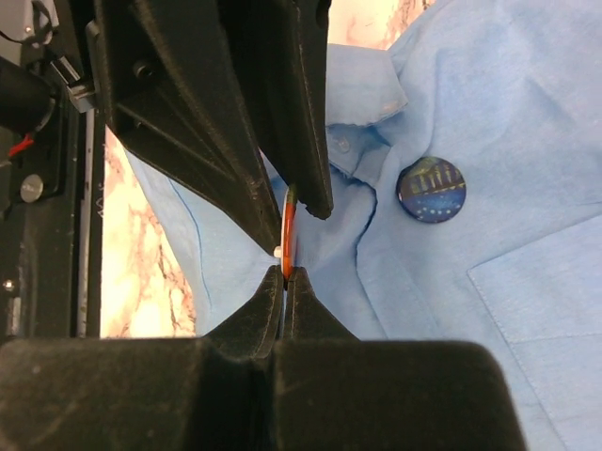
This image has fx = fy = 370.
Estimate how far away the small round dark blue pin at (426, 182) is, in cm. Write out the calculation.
Physical size ≈ 4.0 cm
Opposite edges: (414, 163), (449, 218)
Size in pixels = sqrt((449 - 414)^2 + (218 - 163)^2) = 65 px
Depth = focal length * physical size / size in pixels = 370 * 4.0 / 65 = 22.8 cm
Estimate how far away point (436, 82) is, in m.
0.226
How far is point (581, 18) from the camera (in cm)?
22.8
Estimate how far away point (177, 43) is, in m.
0.091
